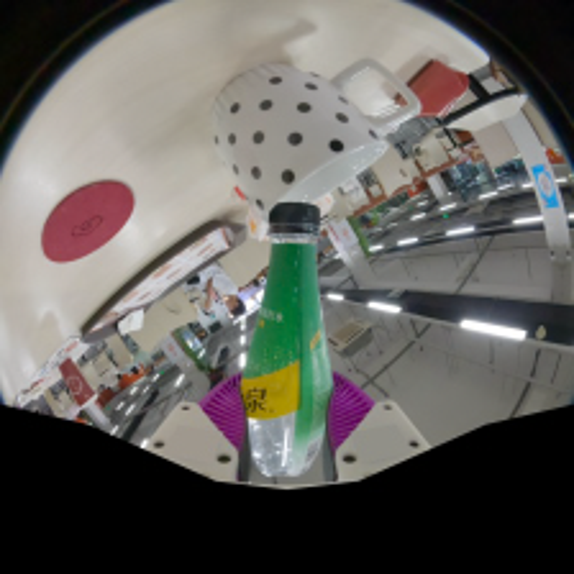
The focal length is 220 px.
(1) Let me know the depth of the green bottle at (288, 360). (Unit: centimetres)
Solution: Depth: 9.8 centimetres.
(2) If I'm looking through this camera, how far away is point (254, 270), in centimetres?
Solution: Roughly 77.1 centimetres.
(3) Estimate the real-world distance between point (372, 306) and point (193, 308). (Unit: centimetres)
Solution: About 410.6 centimetres apart.
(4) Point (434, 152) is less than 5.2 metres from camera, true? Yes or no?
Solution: Yes.
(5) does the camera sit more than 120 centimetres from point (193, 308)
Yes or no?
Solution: No.
